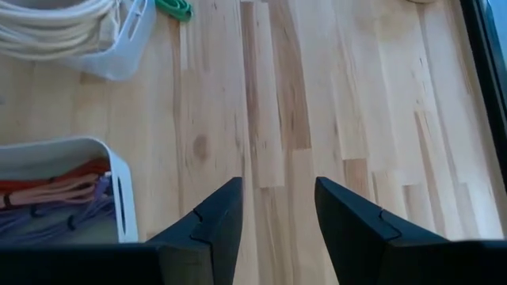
Input: Please say distance from gripper finger tip until the white bin at (36, 161). Answer in cm. Answer in JSON.
Output: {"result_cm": 29.6}
